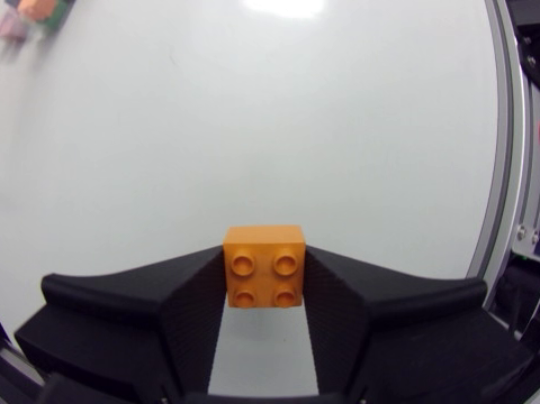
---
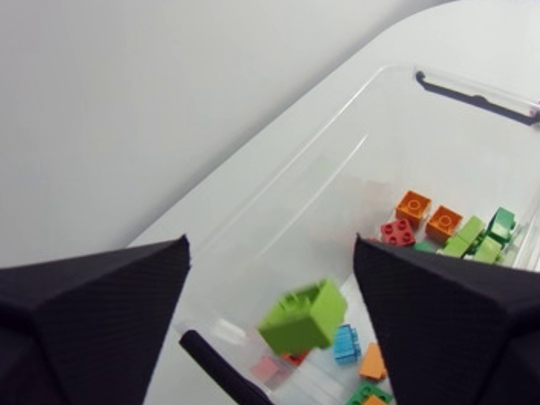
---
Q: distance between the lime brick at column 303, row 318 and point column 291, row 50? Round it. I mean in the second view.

It comes to 0.49 m.

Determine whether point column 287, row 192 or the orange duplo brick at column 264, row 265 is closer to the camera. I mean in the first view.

It looks like the orange duplo brick at column 264, row 265 is nearer.

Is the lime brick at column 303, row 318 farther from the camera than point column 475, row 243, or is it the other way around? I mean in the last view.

It's point column 475, row 243.

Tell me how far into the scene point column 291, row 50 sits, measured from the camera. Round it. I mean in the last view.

It's roughly 0.53 m from the lens.

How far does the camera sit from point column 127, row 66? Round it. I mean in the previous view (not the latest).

0.16 m from the camera.

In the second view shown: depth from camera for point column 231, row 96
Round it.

The camera is 0.50 m from point column 231, row 96.

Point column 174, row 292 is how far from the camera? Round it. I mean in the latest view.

About 0.10 m from the camera.

